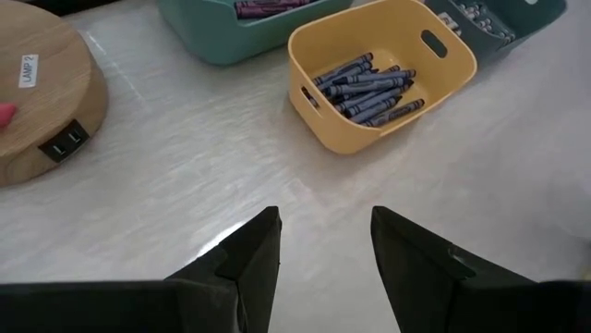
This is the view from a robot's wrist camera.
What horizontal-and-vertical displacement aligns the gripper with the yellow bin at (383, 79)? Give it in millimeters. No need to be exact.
Right: 72 millimeters; up: 39 millimeters.

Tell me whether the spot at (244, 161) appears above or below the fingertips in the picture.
Above.

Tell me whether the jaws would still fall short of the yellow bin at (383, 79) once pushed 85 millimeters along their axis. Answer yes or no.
Yes.

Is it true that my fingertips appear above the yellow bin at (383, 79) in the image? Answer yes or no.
No.

